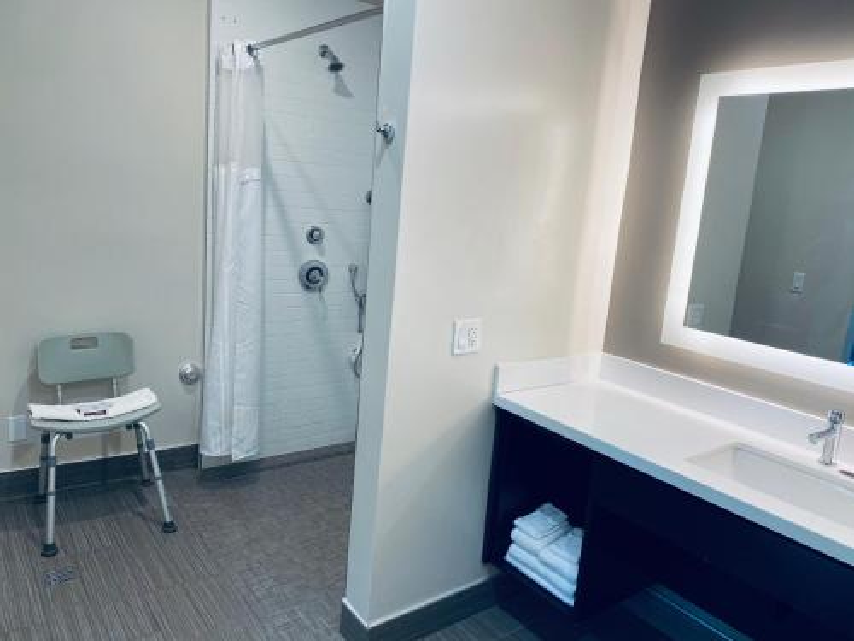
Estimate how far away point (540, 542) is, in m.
2.053
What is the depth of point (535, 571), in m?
2.000
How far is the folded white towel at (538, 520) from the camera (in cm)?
210.0
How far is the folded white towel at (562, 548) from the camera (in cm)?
199.3
